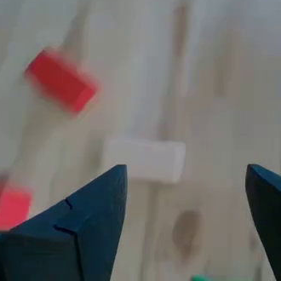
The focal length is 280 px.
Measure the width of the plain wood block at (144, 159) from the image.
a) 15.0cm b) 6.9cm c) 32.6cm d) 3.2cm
d
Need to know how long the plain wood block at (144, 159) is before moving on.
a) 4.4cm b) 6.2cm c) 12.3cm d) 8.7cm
b
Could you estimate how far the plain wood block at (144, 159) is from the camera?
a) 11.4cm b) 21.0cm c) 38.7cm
b
